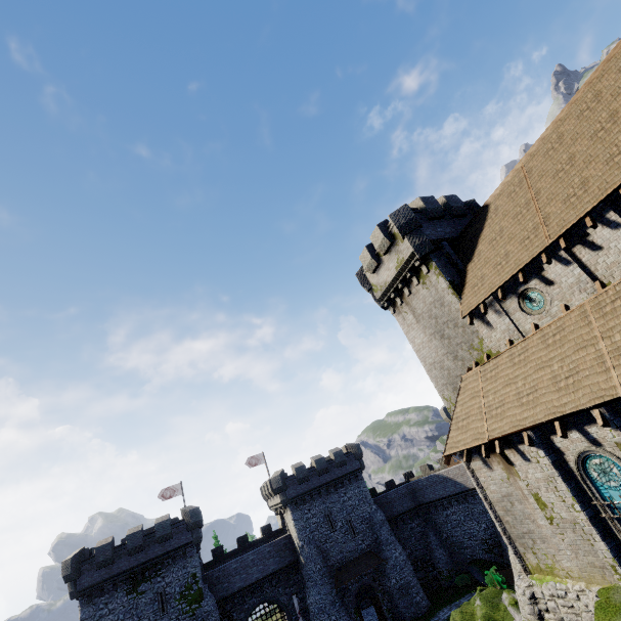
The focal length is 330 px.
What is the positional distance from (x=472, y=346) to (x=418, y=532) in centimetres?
3244

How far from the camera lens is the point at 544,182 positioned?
50.1ft

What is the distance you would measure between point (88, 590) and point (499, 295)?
40.6m

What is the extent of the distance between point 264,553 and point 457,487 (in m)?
23.1

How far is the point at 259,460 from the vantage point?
46292 millimetres

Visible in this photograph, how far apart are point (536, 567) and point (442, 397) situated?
9.44 meters

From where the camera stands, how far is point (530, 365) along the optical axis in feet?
45.0

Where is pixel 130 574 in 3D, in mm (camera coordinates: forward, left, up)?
(30256, 16706, -24565)

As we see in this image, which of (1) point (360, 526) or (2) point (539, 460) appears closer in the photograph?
(2) point (539, 460)

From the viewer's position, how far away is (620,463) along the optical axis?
34.8ft

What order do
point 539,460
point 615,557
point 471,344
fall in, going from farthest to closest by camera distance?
point 471,344 > point 539,460 > point 615,557

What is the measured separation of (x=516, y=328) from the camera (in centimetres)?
1613

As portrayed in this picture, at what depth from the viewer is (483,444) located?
15.1 m

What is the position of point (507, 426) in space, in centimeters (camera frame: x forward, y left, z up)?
(1389, -845, -493)

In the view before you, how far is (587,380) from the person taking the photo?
11.1 m

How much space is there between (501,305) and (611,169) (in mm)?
6971

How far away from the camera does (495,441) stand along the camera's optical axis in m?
14.4

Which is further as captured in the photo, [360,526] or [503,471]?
[360,526]

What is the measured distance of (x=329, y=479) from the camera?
38495 mm

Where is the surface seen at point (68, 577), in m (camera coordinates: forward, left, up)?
(28.78, 21.41, -23.63)

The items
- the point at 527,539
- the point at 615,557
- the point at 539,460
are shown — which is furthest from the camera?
the point at 527,539

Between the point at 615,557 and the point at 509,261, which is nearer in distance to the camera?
the point at 615,557

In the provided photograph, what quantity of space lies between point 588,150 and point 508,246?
4685mm
